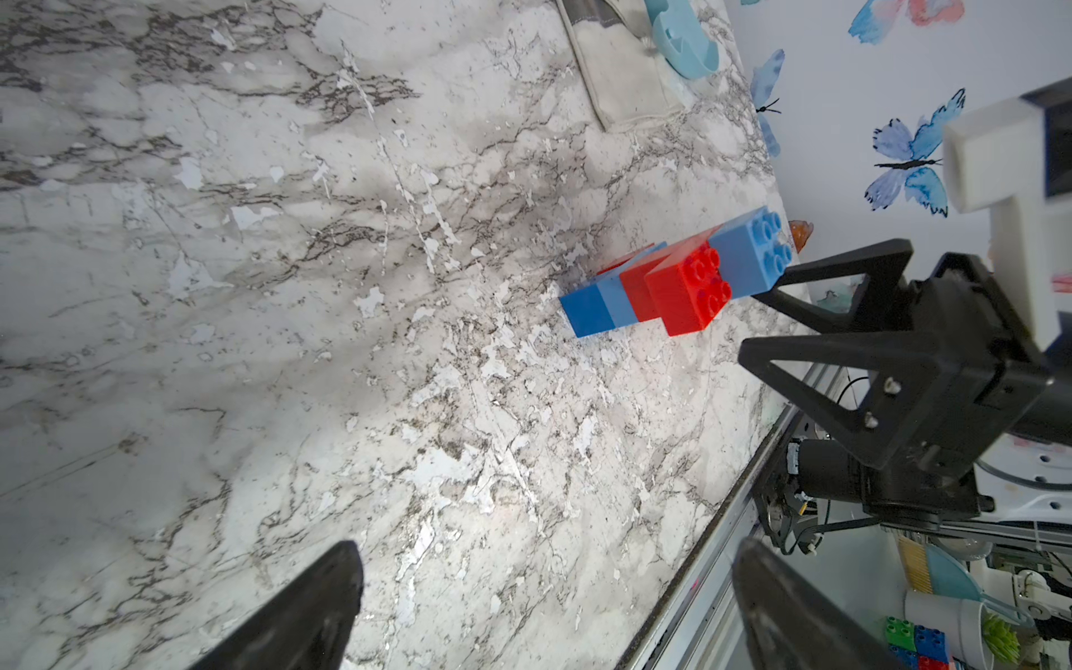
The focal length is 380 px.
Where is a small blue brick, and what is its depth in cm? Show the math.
Position in the image: (754, 257)
Endpoints: (738, 216), (767, 290)
Apparent size = sqrt((767 - 738)^2 + (290 - 216)^2) = 79 px
Actual size: about 3.3 cm
Distance from the camera = focal length * actual size / apparent size = 380 * 3.3 / 79 = 15.9 cm
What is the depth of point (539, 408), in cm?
25.4
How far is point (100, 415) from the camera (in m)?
0.14
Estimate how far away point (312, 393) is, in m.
0.18
